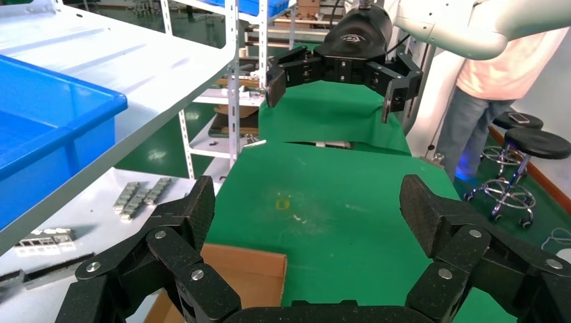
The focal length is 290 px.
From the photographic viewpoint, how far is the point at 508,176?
94.82 inches

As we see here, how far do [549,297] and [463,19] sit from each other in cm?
59.5

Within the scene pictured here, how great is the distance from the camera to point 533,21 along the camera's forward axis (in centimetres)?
50.5

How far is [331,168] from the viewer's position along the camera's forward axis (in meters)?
0.835

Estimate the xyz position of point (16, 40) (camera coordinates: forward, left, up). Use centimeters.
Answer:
(53.8, 49.8, 23.1)

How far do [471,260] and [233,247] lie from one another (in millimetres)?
460

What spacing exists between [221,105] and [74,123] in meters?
2.097

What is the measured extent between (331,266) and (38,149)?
0.482 m

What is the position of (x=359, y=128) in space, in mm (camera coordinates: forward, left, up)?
(1344, -335, 166)

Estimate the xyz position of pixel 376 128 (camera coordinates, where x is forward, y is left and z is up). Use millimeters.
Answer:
(1335, -410, 166)

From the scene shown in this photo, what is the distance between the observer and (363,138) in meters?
1.358

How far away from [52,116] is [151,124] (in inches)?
4.43

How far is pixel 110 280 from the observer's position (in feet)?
0.289

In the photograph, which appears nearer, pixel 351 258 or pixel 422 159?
pixel 351 258

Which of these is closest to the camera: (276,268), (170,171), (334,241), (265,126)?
(276,268)

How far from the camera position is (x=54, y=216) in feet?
2.570

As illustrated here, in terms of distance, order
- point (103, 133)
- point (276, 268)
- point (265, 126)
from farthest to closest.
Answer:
point (265, 126) > point (276, 268) > point (103, 133)

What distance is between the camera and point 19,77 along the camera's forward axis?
341 mm

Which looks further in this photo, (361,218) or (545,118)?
(545,118)

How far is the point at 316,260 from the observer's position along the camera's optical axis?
571 millimetres

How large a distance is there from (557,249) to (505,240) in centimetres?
244.0

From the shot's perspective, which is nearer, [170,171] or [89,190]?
[89,190]

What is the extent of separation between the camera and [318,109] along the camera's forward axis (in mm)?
1323
